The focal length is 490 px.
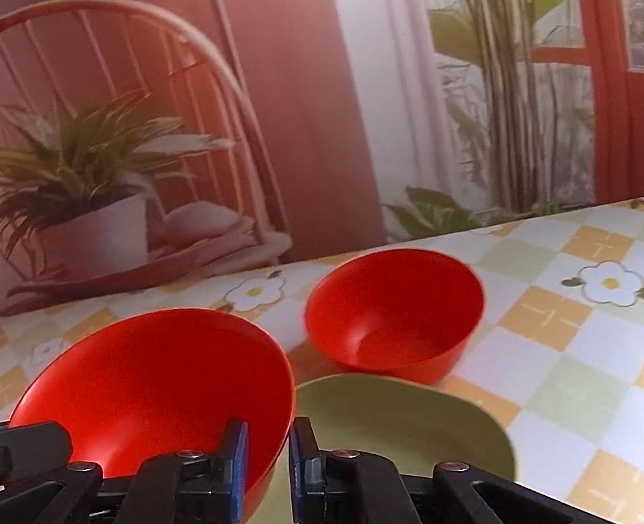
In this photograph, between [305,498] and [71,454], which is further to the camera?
[71,454]

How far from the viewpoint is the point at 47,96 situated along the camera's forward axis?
1.493 feet

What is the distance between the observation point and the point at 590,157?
0.572 m

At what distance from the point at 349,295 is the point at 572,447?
0.191m

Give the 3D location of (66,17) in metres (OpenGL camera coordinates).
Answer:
(-0.244, 0.253, -0.410)

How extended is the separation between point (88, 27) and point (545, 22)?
0.493 metres

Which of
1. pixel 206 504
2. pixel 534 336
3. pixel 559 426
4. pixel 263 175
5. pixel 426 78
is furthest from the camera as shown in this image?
pixel 263 175

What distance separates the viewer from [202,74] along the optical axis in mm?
484

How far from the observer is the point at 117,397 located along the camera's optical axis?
0.185 metres

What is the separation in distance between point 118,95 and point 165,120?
0.058 m

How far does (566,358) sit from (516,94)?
0.347 m

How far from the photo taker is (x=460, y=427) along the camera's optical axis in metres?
0.252

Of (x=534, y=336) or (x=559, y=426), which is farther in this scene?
(x=534, y=336)

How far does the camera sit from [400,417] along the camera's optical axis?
0.277 m

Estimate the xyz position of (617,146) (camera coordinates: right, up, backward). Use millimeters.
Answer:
(389, 159, -562)

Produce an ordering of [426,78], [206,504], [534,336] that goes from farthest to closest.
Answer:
[426,78], [534,336], [206,504]

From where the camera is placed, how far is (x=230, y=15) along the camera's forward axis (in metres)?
0.453

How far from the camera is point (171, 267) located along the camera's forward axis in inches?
23.71

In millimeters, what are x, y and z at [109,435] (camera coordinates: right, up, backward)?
(-85, -69, -179)

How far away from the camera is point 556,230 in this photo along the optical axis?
1.464 ft

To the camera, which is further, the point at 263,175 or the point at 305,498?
the point at 263,175

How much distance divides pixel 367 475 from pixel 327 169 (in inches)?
19.98

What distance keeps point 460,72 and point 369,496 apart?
53.3 cm
